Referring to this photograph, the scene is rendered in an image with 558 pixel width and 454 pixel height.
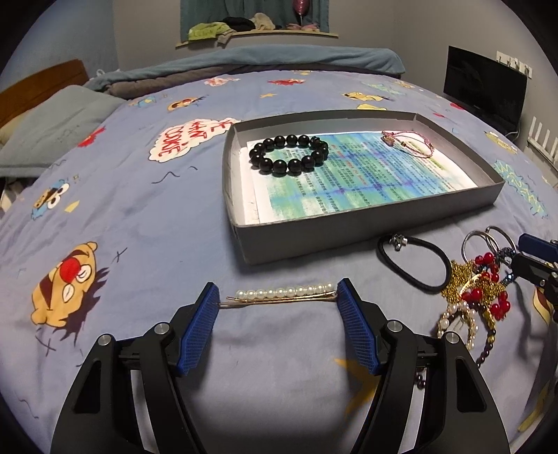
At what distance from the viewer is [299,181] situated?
0.655 ft

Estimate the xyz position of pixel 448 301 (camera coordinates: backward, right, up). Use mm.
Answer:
(-104, 113, -47)

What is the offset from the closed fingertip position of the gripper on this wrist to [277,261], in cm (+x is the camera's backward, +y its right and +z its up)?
(-1.0, -0.1, 1.5)

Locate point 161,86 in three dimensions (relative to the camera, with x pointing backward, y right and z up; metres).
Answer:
(-0.749, -0.563, 0.692)

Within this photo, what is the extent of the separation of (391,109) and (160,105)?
653 mm

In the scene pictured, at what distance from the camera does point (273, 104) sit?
39.3 cm

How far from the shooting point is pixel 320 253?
14.0 cm

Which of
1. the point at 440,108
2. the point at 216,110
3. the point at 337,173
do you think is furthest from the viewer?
the point at 440,108

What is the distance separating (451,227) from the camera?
0.143m

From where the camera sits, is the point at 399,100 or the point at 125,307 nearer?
the point at 125,307

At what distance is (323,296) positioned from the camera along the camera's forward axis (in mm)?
118

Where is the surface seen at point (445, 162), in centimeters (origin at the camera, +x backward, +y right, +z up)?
(-21.5, 22.4, 9.1)

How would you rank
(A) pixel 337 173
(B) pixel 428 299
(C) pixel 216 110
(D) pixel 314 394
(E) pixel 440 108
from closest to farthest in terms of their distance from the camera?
(D) pixel 314 394, (B) pixel 428 299, (A) pixel 337 173, (C) pixel 216 110, (E) pixel 440 108

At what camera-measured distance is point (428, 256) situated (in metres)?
0.128

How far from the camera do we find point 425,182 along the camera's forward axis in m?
0.189

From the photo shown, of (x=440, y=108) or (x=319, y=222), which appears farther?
(x=440, y=108)

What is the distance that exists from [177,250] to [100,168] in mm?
279

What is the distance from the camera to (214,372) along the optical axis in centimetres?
9.0

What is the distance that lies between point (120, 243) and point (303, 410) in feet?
0.623

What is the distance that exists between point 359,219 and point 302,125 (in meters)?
0.188

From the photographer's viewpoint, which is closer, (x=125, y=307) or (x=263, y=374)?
(x=263, y=374)

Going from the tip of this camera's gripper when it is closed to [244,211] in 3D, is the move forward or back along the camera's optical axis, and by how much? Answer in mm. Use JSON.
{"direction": "forward", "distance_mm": 45}

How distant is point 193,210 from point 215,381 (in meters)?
0.140

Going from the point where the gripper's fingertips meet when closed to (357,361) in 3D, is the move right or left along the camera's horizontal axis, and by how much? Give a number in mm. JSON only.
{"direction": "right", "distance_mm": 41}

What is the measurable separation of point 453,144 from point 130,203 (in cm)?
41.5

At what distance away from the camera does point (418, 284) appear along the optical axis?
0.374 feet

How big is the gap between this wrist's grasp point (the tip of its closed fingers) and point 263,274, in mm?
12
